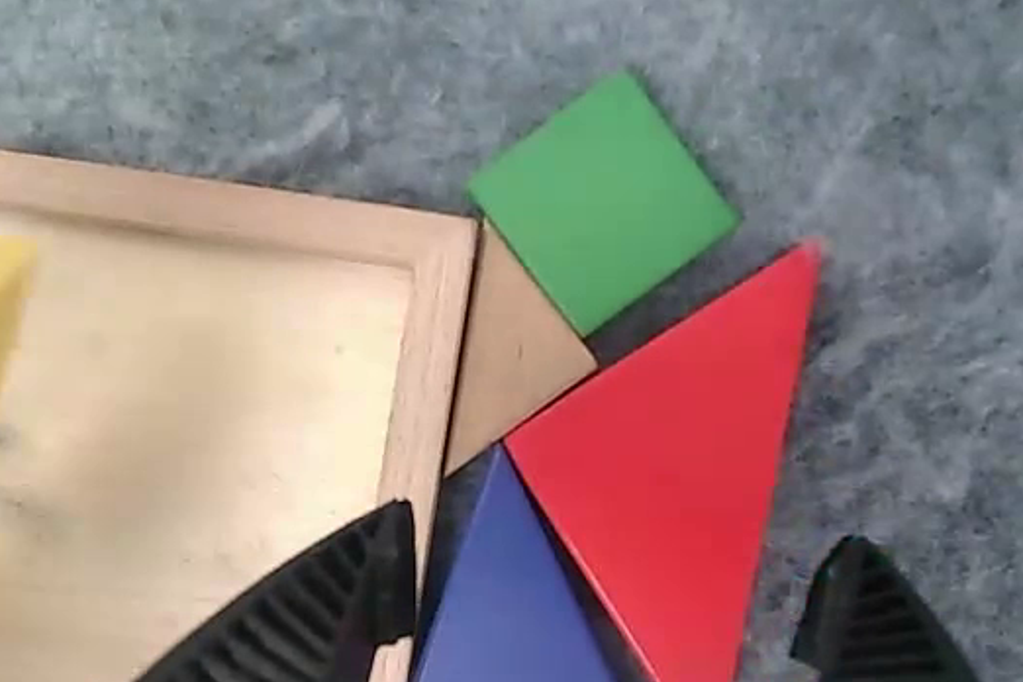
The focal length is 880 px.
depth of the green square at (x=602, y=202) (centimeters)	16.1
the dark blue triangle at (x=520, y=630) observed depth (centimeters)	15.9
the green square at (x=602, y=202) grasp width (centimeters)	3.6
the tan triangle at (x=510, y=341) z-depth (centimeters)	16.5
camera depth of the large red triangle at (x=677, y=490) (centimeters)	15.8
